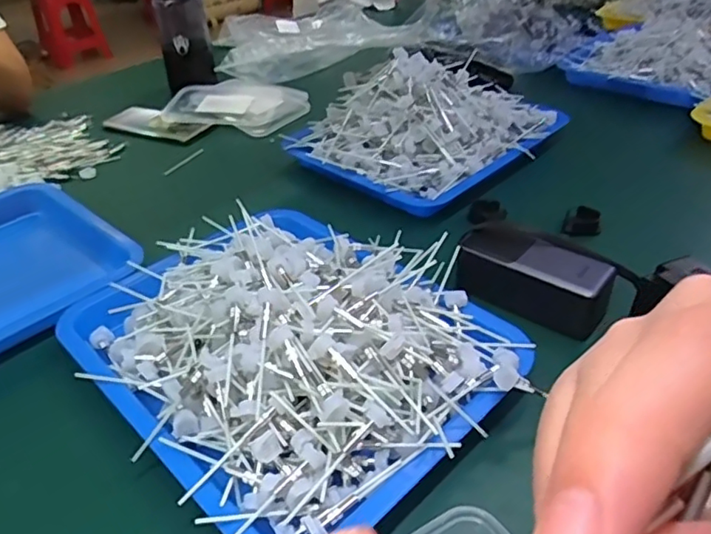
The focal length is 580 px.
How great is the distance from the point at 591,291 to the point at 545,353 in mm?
75

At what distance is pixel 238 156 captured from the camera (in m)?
0.822

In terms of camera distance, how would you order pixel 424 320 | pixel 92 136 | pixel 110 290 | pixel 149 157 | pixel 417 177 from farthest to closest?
1. pixel 92 136
2. pixel 149 157
3. pixel 417 177
4. pixel 110 290
5. pixel 424 320

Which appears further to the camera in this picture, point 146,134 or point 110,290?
point 146,134

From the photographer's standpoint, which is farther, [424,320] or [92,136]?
[92,136]

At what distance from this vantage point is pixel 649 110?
0.859 m

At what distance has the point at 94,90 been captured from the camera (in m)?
1.628

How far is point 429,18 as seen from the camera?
1093 millimetres

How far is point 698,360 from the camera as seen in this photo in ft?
0.278

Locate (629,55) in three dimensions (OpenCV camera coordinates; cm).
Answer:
(44.7, -34.4, 94.6)

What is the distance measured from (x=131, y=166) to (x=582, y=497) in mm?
809

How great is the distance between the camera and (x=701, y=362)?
0.084 meters

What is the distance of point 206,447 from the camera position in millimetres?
395

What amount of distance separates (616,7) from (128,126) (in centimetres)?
101.6

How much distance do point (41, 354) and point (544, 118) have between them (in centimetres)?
66.4

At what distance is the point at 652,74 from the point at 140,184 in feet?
2.538

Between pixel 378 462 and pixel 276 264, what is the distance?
17.1 cm

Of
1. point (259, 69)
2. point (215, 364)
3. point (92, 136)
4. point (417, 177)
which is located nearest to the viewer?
point (215, 364)

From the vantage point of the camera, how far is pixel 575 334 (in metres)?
0.495

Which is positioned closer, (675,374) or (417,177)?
(675,374)

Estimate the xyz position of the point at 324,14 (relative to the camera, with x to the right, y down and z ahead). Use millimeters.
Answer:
(-70, -559, 1284)

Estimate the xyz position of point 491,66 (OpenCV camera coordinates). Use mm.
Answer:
(242, -357, 1031)

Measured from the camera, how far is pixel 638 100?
2.923 feet
